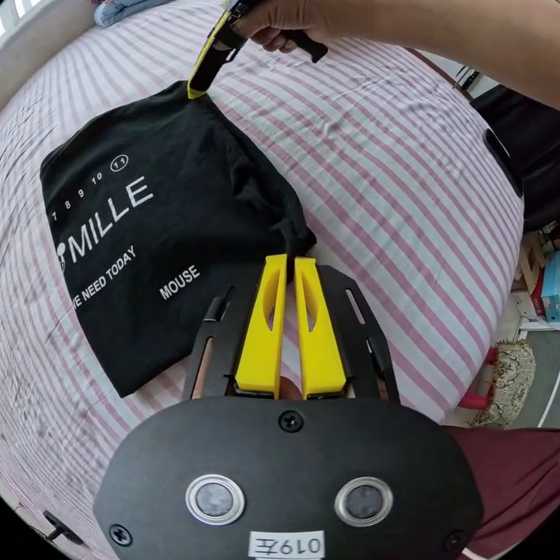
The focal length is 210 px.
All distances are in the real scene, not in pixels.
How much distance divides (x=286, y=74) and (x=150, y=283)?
44.3 cm

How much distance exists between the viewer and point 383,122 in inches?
11.42

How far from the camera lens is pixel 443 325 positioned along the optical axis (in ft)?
0.87

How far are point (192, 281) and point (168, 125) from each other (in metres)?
0.24

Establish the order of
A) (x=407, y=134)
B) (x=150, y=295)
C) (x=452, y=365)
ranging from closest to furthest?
(x=150, y=295) < (x=452, y=365) < (x=407, y=134)

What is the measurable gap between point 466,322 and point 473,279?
0.256ft

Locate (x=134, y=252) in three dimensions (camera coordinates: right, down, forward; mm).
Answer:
(-172, -28, 216)

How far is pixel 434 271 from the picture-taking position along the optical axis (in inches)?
10.74

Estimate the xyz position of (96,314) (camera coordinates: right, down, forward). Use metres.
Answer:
(-0.236, 0.051, 0.212)

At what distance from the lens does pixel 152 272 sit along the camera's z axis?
0.22 metres

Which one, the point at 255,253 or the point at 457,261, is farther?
the point at 457,261

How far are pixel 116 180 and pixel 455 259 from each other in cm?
53.6

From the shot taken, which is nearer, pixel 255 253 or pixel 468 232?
pixel 255 253

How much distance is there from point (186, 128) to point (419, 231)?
1.269ft

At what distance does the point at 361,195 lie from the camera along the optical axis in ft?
0.90

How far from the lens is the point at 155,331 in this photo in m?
0.23

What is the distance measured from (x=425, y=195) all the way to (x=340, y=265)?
0.673 ft

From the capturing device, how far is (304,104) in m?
0.28

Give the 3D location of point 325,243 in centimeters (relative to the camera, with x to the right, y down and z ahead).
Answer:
(5.8, -4.5, 26.3)

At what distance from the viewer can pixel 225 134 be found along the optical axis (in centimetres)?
24.4

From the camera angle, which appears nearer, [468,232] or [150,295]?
[150,295]

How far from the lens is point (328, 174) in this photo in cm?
27.3

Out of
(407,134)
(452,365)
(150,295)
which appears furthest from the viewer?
(407,134)
